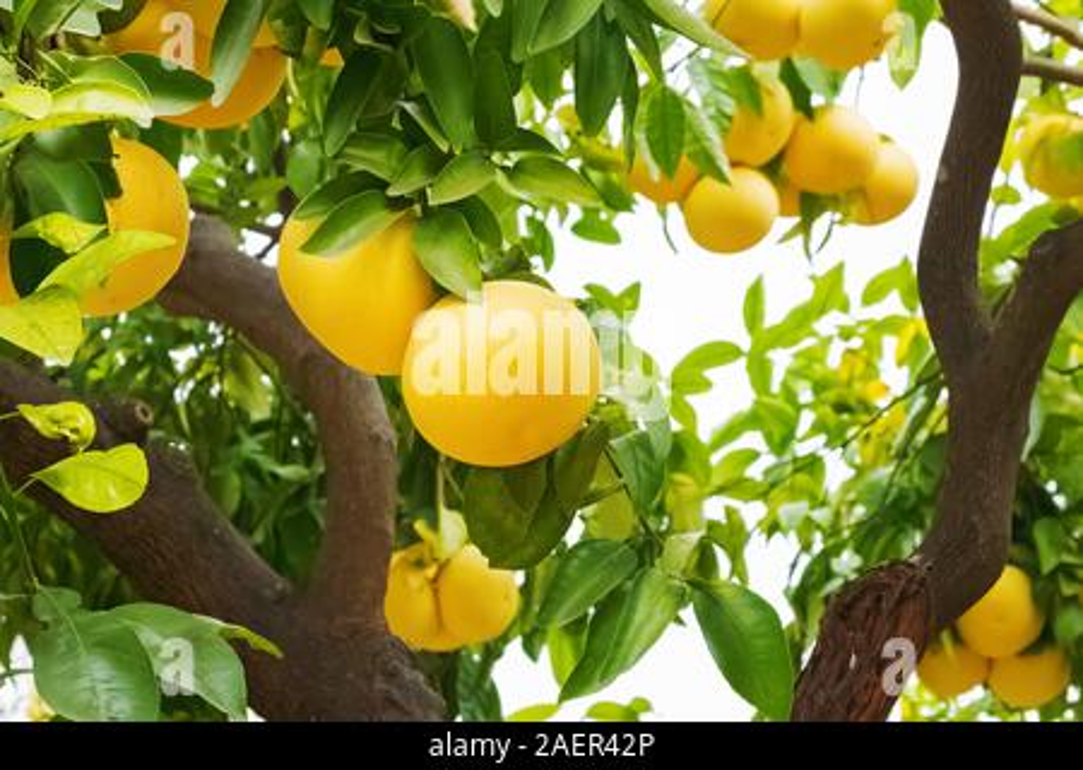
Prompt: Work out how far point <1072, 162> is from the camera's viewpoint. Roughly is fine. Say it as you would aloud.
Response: Two hundred seventy-seven centimetres.

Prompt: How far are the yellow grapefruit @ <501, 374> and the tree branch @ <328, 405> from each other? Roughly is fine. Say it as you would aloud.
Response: One hundred five centimetres.

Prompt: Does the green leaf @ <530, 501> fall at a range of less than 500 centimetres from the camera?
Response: Yep.

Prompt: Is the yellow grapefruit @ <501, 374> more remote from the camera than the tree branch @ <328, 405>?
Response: Nope.

